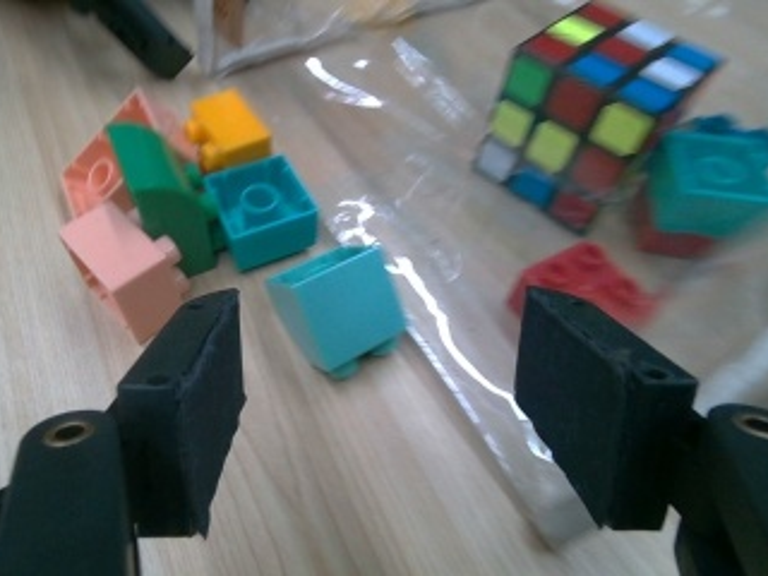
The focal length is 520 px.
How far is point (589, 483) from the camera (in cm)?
8.0
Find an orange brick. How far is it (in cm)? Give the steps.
Pixel: (229, 128)
Opposite edges: (191, 141), (257, 119)
Apparent span = sqrt((257 - 191)^2 + (141 - 119)^2) = 70 px
Actual span ≈ 2.6 cm
Depth = focal length * actual span / apparent span = 520 * 2.6 / 70 = 19.3 cm
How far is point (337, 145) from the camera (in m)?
0.23
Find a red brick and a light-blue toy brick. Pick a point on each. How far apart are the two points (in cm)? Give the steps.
Red brick: at (584, 279), depth ≈ 17.4 cm
Light-blue toy brick: at (339, 303), depth ≈ 15.7 cm
Gap across the image ≈ 8.2 cm
Depth gap = 17.4 - 15.7 = 1.7 cm
Distance = sqrt(gap across the image^2 + depth gap^2) = sqrt(8.2^2 + 1.7^2) = 8.4 cm
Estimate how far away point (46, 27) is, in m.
0.27
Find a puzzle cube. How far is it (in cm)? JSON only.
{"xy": [591, 109], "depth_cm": 17.7}
